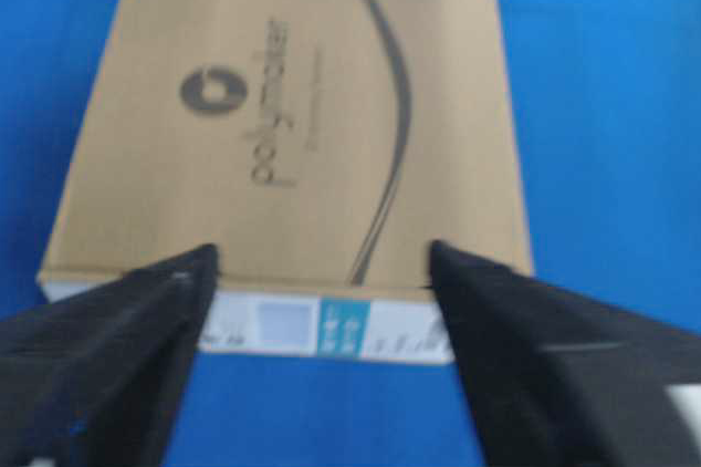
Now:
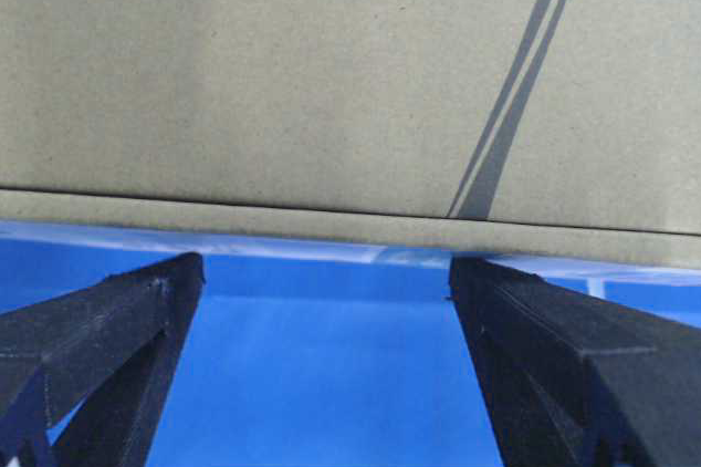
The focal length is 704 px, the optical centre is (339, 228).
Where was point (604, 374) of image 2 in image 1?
on the gripper
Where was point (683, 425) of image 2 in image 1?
on the gripper
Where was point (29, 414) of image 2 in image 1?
on the gripper
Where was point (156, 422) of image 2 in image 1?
on the gripper
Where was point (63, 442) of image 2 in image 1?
on the gripper
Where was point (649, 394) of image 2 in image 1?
on the gripper
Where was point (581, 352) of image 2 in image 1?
on the gripper
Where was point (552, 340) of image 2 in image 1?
on the gripper
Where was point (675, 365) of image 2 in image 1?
on the gripper
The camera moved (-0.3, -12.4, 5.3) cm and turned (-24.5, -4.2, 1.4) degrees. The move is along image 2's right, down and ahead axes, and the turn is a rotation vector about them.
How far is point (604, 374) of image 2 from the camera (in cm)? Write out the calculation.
Match in image 1: it moves with the camera, so can't triangulate
Depth by eye ≈ 9.0 cm
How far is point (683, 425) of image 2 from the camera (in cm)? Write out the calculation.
Match in image 1: it moves with the camera, so can't triangulate
Depth by eye ≈ 8.5 cm
